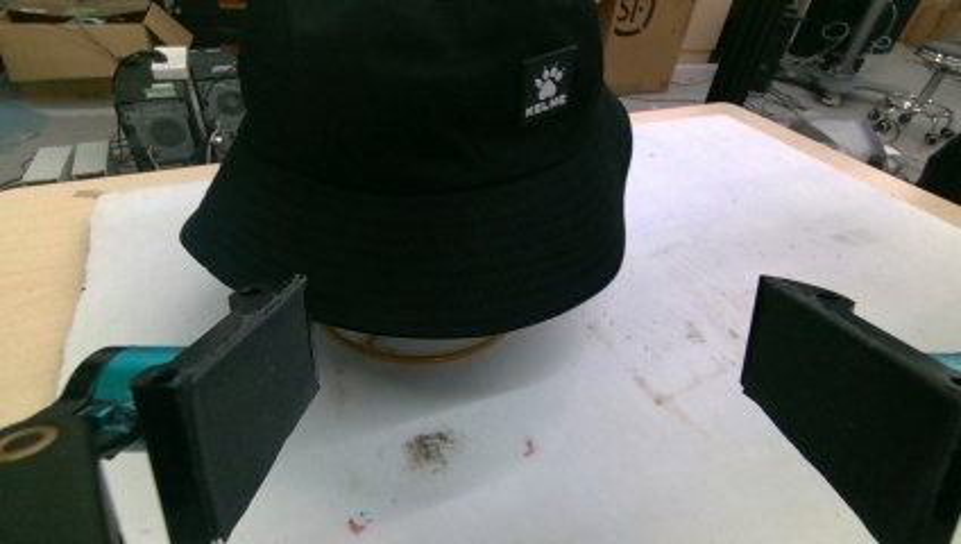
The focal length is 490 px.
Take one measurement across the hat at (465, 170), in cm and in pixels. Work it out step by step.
Physical span ≈ 22.5 cm
Edges: (220, 170), (626, 170)
Span in the image = 626 - 220 = 406 px
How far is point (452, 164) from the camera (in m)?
0.223
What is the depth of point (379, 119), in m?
0.208
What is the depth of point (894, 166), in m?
1.877
